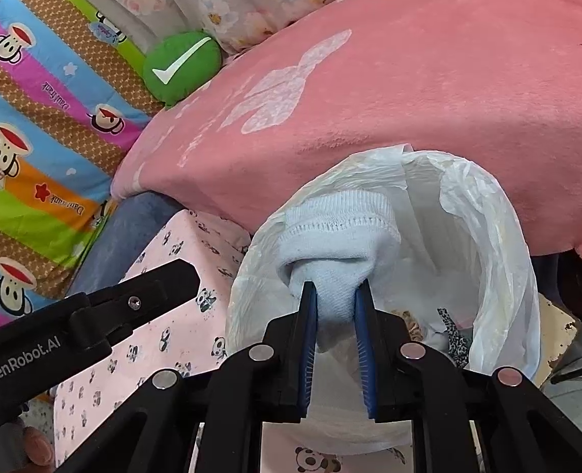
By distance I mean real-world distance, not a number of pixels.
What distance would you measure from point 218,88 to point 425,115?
29.75 inches

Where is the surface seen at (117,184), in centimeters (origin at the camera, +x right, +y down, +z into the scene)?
(-66.1, -18.0, 104.8)

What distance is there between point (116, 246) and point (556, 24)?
1039mm

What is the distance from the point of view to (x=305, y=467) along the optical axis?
17.3 centimetres

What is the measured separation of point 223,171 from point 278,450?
1.337 feet

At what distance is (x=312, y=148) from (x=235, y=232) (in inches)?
14.24

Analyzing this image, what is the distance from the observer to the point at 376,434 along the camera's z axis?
0.146 metres

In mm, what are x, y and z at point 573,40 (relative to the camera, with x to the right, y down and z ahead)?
(259, -184, 161)

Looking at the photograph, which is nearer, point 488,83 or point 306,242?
point 306,242

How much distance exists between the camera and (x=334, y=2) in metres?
0.719

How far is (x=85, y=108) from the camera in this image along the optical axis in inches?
37.57

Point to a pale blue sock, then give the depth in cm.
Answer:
(340, 246), 11.8 cm

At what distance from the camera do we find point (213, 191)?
1.886 ft

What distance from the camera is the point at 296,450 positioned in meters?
0.185

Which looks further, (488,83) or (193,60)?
(193,60)

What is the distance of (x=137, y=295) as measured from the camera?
0.111m

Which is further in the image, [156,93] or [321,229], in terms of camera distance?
[156,93]

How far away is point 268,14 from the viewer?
0.907 m

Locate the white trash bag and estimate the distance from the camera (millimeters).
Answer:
(502, 272), 149 millimeters
